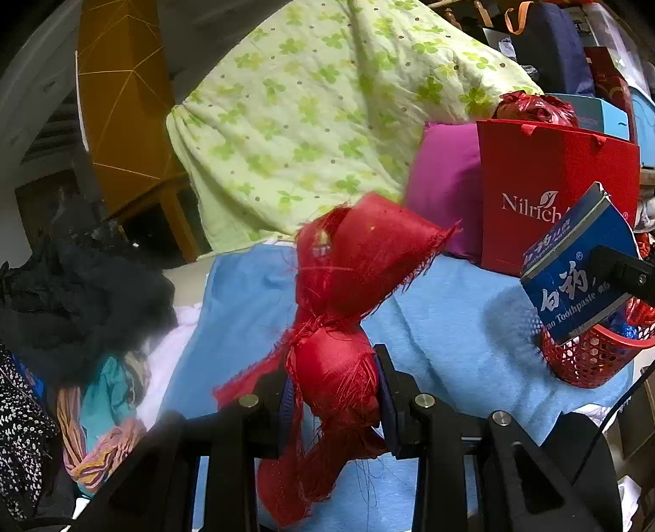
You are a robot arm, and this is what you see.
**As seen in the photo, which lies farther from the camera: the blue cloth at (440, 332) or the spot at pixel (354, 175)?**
spot at pixel (354, 175)

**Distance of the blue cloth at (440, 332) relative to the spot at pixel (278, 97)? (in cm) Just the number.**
109.9

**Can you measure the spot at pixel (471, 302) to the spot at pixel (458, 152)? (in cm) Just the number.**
38.2

